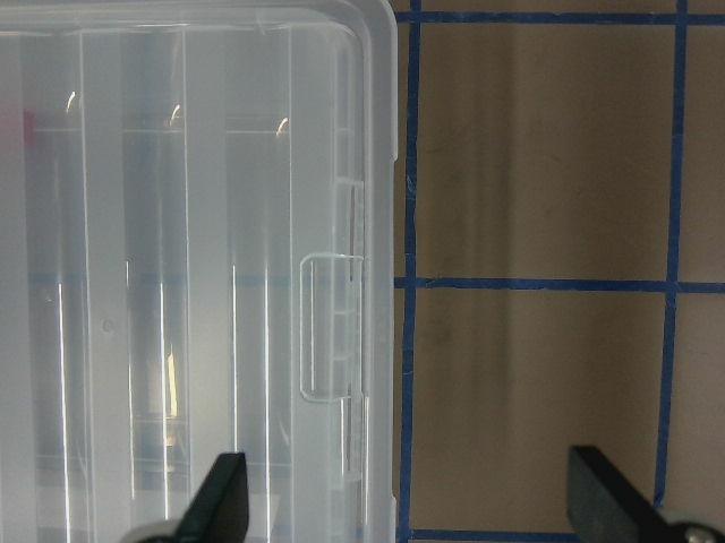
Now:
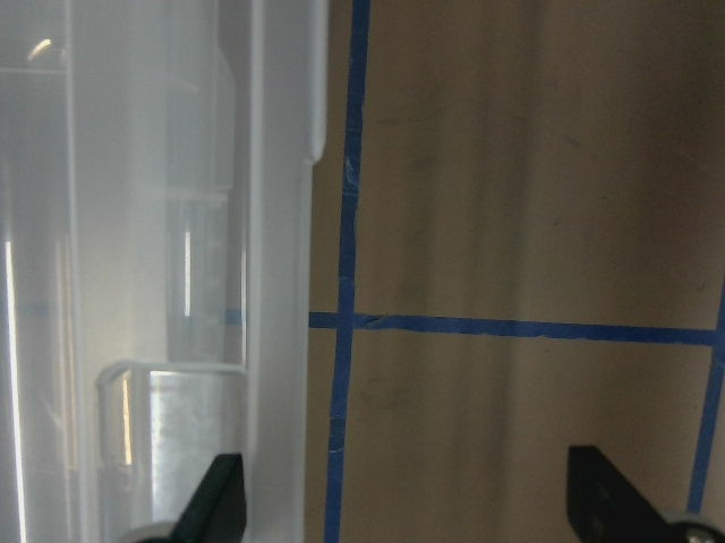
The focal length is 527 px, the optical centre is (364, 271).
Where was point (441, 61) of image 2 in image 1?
[465, 112]
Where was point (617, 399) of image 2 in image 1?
[601, 332]
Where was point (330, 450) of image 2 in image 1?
[403, 373]
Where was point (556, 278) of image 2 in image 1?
[551, 249]
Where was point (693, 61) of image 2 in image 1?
[632, 102]
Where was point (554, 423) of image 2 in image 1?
[557, 350]
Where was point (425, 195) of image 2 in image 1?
[459, 197]
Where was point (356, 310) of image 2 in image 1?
[417, 275]
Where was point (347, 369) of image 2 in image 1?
[412, 315]
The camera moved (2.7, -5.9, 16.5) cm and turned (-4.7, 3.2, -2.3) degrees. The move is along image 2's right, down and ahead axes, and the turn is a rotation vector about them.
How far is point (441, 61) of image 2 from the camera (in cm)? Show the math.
Same point in image 1: (465, 112)
Lens distortion: small
Without the rotation = (465, 112) rotated by (4.7, -3.2, 2.3) degrees = (444, 69)
Shift in y = 69 - 61 = 8 px, too small to triangulate
Depth ≈ 30.4 cm
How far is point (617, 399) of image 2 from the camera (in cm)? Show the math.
Same point in image 1: (601, 332)
Lens distortion: small
Without the rotation = (601, 332) rotated by (4.7, -3.2, 2.3) degrees = (563, 296)
Shift in y = 296 - 399 = -103 px
Pixels from centre = 296 - 271 = 25 px
Depth = (focal length * move down - pixels from centre * move ahead) / shift = (527 * (-5.9) - 25 * 16.5) / (-103) = (-3109.3 - 412.5) / (-103) = -3521.8 / (-103) = 34.2 cm
